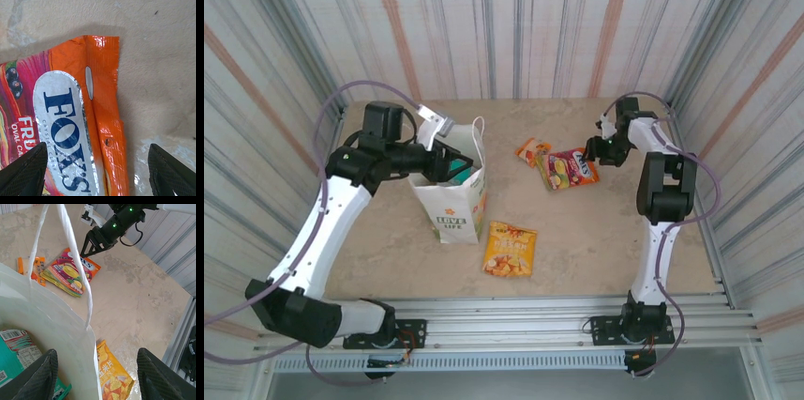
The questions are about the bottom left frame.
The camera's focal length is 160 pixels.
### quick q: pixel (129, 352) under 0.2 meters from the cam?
No.

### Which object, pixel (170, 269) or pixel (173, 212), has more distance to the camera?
pixel (170, 269)

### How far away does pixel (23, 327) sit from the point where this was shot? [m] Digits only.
0.281

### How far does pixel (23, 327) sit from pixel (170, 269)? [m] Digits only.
0.710

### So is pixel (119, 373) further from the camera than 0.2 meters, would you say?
Yes.

